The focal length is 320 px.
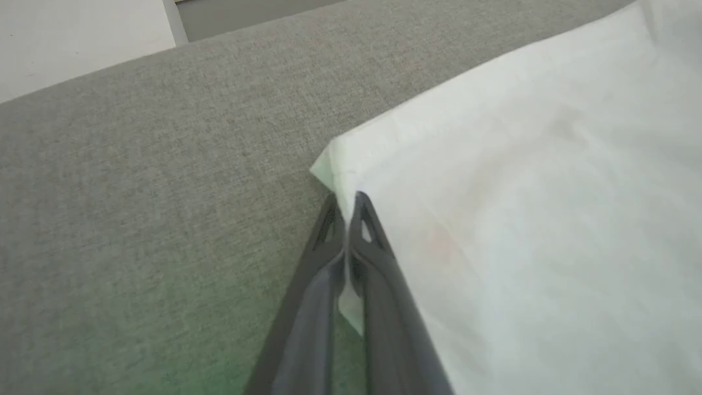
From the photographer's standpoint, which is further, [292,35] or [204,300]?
[292,35]

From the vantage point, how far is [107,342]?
0.08 meters

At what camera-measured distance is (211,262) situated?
94mm

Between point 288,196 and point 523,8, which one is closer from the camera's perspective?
point 288,196

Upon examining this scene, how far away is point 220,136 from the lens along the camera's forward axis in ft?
0.35

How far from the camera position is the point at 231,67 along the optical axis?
121mm

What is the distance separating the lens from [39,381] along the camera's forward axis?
0.08 metres

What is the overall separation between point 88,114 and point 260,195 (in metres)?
0.07

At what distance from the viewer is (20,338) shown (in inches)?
3.21

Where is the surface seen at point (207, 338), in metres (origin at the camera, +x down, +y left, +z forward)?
(0.039, 0.040, 0.087)

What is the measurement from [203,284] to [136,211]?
33 mm

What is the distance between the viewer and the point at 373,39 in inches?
5.27

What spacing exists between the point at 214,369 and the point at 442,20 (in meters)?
0.16

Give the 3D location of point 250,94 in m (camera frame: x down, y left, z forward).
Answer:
(-0.039, 0.038, 0.116)

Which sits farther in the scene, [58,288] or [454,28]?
[454,28]

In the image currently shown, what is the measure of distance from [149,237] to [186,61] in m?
0.07

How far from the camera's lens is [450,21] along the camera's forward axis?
0.14m
